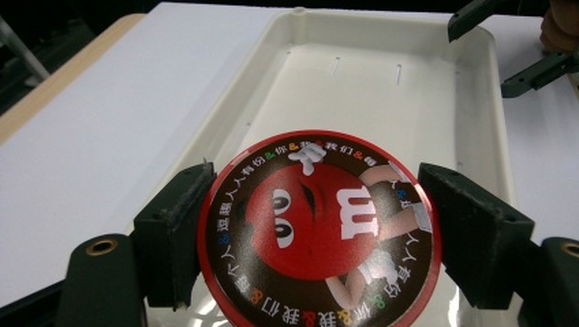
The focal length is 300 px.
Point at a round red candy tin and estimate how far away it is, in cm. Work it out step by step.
Location: (318, 247)
Opposite edges: (198, 228), (436, 228)
Size in the image = 436 − 198 = 238 px
True size ≈ 6.1 cm
Depth = focal length × true size ÷ size in the image = 300 × 6.1 ÷ 238 = 7.7 cm
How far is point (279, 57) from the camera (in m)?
0.32
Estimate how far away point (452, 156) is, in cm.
23.1
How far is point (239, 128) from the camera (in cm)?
26.3
